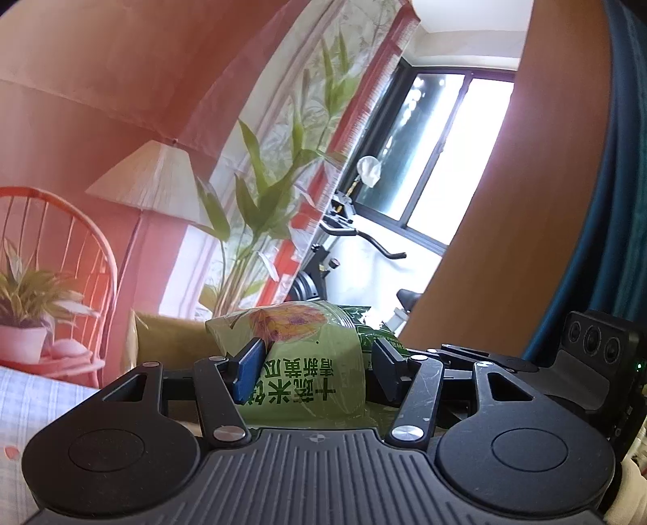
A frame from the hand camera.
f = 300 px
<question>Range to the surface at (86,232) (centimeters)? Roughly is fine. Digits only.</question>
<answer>39</answer>
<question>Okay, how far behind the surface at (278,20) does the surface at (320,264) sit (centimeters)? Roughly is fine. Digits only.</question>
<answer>110</answer>
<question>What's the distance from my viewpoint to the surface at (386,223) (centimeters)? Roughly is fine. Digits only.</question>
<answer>174</answer>
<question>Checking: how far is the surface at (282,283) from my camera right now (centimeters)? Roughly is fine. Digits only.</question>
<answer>85</answer>
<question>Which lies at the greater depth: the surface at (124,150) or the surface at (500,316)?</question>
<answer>surface at (500,316)</answer>
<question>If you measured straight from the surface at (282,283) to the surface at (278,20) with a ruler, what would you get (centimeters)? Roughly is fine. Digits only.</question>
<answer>67</answer>
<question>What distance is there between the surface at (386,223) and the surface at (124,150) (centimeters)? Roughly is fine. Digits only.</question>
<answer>154</answer>
